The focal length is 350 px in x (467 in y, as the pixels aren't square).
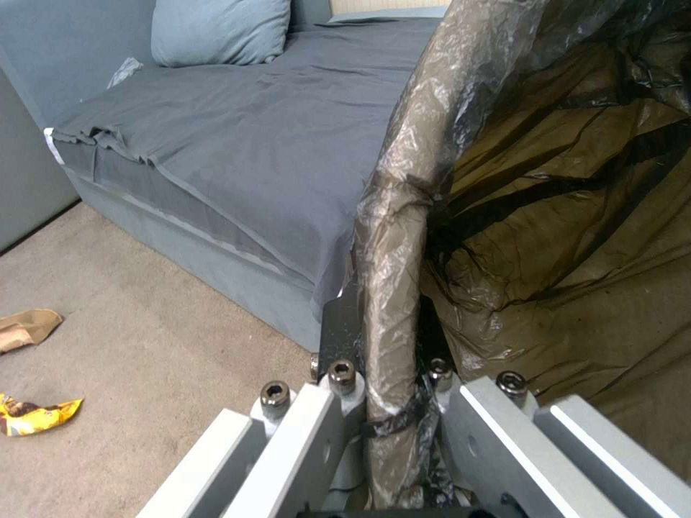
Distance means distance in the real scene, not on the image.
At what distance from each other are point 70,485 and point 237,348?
1.047 feet

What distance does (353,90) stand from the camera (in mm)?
650

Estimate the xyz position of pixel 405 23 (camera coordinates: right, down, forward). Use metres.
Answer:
(0.159, -0.446, 0.854)

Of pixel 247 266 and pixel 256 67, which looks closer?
pixel 247 266

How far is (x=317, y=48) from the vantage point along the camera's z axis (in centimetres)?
86.6

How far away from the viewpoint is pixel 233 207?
52.5 centimetres

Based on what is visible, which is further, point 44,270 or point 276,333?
point 44,270

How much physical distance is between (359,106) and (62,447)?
71.7 cm

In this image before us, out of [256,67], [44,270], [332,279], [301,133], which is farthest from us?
[44,270]

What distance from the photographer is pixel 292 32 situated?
1.005m

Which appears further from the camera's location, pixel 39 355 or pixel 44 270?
pixel 44 270

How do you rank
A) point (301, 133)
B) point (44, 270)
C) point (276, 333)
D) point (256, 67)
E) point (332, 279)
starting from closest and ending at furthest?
point (332, 279) → point (301, 133) → point (276, 333) → point (256, 67) → point (44, 270)

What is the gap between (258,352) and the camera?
687mm

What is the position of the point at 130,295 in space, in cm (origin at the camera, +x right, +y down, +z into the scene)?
(-53.5, 5.8, 88.9)

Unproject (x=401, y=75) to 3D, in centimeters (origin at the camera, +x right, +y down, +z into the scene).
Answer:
(11.2, -26.6, 65.0)

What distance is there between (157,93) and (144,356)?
512 millimetres

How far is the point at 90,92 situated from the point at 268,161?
101.1cm

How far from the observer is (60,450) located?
2.126 ft

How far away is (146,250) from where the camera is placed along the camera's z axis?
3.300 ft

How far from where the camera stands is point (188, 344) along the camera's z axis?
73.7cm

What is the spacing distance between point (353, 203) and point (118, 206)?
2.740 feet

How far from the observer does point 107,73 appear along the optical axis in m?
1.182

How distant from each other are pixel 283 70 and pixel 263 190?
1.357ft
